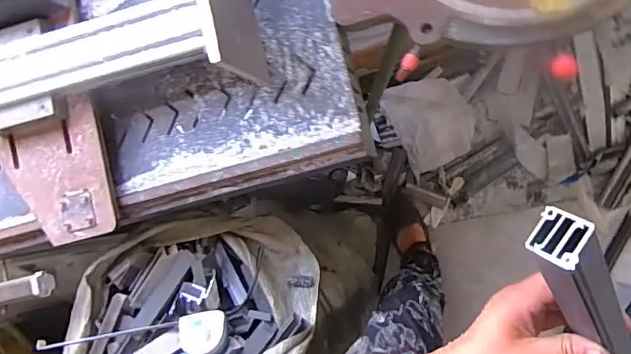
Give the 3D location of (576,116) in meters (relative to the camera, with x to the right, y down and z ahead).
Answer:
(0.659, -0.151, 1.186)

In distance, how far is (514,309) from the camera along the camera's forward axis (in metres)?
0.35

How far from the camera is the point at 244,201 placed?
146.1cm

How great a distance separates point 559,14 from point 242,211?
1057mm

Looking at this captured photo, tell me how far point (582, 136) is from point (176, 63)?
987 millimetres

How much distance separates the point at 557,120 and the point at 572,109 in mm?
45

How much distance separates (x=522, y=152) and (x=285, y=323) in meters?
0.77

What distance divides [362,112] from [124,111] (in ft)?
1.17

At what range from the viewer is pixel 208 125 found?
753 mm

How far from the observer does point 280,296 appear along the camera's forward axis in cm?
84.9

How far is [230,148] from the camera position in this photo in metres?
0.74

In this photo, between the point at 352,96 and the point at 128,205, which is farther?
the point at 128,205

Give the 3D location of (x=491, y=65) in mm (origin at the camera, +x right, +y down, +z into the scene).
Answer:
(435, -276, 1181)

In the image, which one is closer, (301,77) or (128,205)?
(301,77)

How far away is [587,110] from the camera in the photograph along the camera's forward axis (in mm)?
1176

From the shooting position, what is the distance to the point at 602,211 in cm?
119.8

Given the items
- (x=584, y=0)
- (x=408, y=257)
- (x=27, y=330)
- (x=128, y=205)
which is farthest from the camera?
(x=27, y=330)

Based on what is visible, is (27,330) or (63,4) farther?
(27,330)

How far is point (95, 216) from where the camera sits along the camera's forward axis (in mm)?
757

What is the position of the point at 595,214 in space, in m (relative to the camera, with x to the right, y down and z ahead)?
(0.707, 0.096, 1.191)

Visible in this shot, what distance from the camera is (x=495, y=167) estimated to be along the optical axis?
1.27m

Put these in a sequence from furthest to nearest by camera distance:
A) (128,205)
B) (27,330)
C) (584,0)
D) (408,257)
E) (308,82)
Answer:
(27,330)
(408,257)
(128,205)
(308,82)
(584,0)

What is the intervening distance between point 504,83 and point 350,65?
2.051 ft
